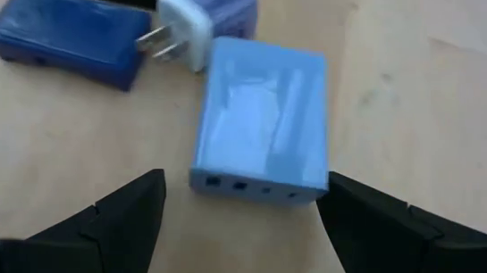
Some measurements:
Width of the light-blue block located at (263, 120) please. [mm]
Close to 41 mm.
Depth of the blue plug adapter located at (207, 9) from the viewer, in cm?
11.1 cm, roughly.
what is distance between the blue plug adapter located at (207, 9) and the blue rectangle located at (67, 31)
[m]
It's about 0.058 m.
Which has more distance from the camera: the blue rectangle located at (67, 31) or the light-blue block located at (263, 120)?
The blue rectangle is further.
